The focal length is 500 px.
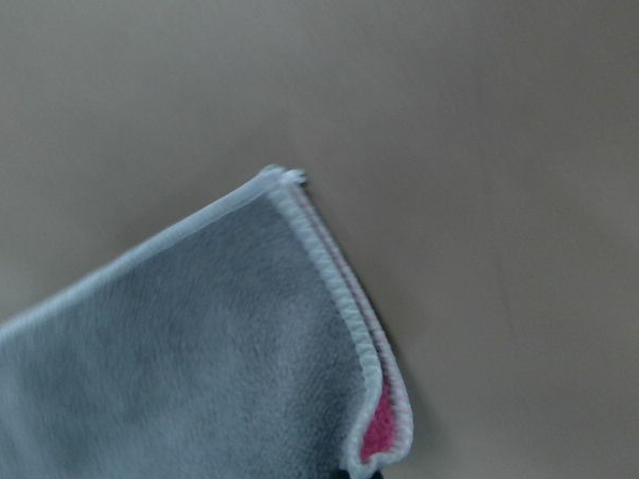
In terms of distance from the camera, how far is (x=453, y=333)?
0.180 metres

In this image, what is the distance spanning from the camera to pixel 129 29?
0.600 feet

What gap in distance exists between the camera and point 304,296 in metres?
0.181

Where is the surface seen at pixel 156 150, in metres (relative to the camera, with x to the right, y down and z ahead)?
(-0.063, -0.034, 0.190)

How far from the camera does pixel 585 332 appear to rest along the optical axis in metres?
0.170

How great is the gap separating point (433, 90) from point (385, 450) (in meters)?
0.124

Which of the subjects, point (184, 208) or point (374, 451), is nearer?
point (374, 451)

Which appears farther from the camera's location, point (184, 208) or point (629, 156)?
point (184, 208)

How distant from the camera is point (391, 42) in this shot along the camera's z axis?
165 millimetres

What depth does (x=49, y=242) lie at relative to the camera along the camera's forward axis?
20.8 centimetres

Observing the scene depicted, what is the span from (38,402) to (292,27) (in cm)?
18.4

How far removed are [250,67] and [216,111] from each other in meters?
0.021

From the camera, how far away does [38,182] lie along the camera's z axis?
0.203 metres

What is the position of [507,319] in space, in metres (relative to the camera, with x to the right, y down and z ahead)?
(0.066, 0.028, 0.175)

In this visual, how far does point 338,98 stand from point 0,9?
0.141m

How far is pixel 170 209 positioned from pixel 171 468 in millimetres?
102

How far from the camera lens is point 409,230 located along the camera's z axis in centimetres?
17.6

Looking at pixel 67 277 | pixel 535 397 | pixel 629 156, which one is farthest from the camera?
pixel 67 277

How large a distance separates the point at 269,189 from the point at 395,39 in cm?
6.8

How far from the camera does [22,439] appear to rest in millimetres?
212

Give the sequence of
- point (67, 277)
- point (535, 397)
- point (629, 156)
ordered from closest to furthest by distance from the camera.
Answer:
point (629, 156) < point (535, 397) < point (67, 277)

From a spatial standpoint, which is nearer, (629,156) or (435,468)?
(629,156)

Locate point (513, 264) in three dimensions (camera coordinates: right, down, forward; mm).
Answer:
(67, 9, 171)
